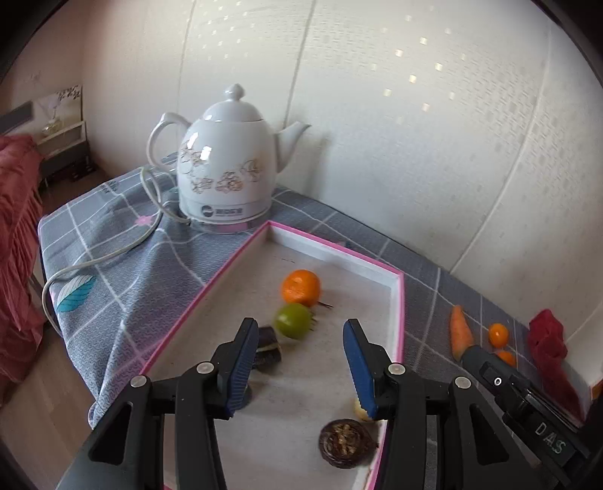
Which way, left or right, should the view swing so the shot moves off the carrot at <461, 337> and onto the green tomato at <294, 319>?
A. right B. left
-> B
Setting something down next to the carrot at <461, 337> but not between the carrot at <461, 337> and the green tomato at <294, 319>, which side of the carrot at <461, 337> should it go, left or right?
A. right B. left
-> A
